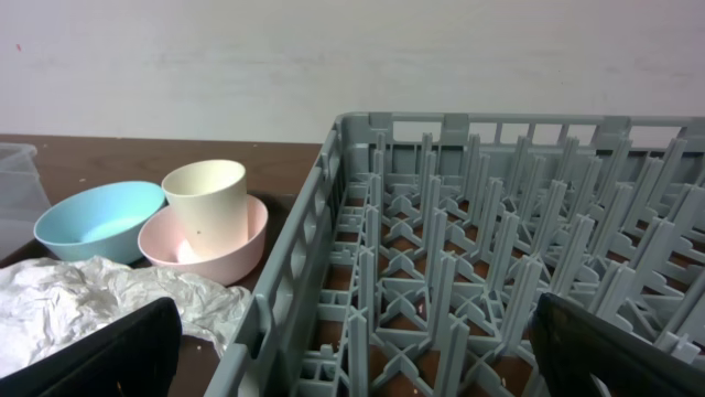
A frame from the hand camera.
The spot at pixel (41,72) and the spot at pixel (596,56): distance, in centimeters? 92.1 centimeters
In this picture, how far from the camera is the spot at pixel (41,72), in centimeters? 64.8 centimeters
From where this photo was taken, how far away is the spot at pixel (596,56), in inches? 19.3 inches
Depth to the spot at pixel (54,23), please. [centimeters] 59.8 centimeters
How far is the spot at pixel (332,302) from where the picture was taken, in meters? 0.299 meters
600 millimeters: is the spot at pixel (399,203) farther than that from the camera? no
